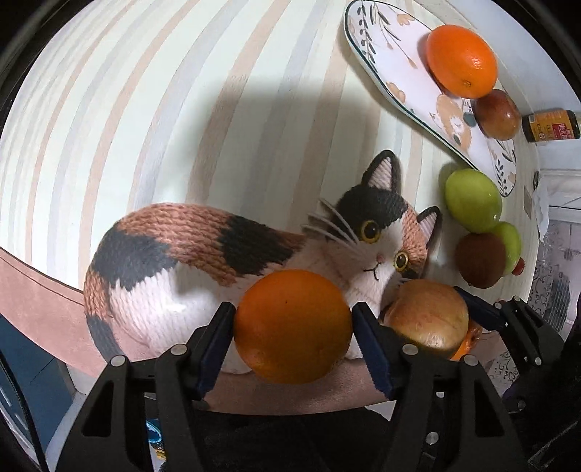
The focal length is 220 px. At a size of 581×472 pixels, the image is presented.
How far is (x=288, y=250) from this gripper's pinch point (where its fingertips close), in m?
0.033

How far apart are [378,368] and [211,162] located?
0.137m

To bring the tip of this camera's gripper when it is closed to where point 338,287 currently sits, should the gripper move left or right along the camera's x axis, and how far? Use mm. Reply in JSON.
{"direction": "right", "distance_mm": 33}

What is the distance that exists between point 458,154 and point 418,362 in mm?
166

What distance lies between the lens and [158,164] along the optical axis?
0.112 m

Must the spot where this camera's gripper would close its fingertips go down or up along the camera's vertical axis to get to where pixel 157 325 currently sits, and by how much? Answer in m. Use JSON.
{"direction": "down", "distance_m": 0.018}

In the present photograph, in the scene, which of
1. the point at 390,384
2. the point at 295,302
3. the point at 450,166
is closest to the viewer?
the point at 390,384

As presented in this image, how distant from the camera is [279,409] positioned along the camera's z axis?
0.156 m

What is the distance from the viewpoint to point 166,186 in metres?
0.115

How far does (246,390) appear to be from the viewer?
145mm

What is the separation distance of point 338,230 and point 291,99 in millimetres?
94

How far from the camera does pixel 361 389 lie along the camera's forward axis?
0.174 m

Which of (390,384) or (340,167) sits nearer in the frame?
(390,384)

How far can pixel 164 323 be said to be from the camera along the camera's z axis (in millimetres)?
124

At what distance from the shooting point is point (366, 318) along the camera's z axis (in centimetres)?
10.1

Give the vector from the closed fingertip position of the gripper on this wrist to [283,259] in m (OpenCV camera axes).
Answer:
(-0.005, -0.027, 0.008)

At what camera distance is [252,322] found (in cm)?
9.5

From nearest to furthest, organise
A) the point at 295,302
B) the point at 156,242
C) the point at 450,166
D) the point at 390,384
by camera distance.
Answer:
the point at 390,384 < the point at 295,302 < the point at 156,242 < the point at 450,166

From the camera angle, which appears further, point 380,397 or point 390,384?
point 380,397

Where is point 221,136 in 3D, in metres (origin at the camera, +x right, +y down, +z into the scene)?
(-0.043, -0.067, 0.119)

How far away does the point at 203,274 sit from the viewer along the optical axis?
128mm

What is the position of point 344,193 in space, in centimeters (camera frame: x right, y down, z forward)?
(3.4, -3.5, 14.3)

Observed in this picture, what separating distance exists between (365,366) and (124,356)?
181 mm

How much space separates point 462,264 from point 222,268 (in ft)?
0.671

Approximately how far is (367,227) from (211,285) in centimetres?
11.1

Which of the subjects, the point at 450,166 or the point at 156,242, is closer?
the point at 156,242

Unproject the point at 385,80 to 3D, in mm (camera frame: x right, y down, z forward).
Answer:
(73, -131, 128)
